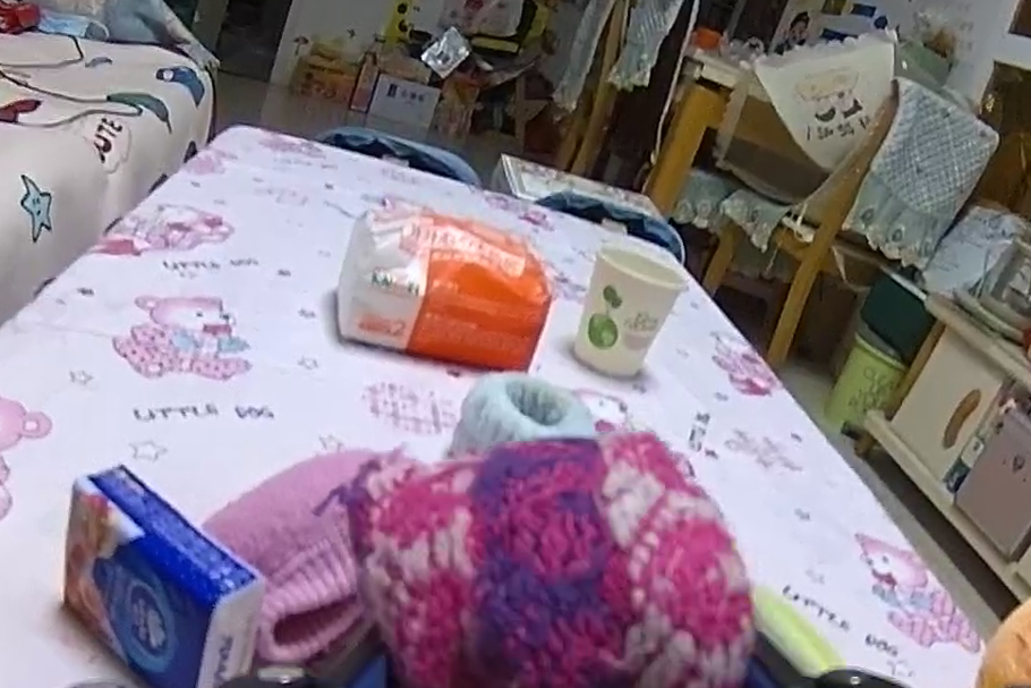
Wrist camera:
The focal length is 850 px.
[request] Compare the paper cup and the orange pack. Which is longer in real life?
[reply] the orange pack
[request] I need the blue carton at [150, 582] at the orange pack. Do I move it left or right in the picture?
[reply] right
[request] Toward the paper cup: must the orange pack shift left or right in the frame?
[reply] right
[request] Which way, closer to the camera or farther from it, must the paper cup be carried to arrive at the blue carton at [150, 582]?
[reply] closer
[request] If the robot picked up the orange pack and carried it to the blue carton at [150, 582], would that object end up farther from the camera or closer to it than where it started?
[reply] closer
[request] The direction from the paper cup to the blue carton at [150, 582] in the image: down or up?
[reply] down
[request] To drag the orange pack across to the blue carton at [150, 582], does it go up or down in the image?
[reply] down
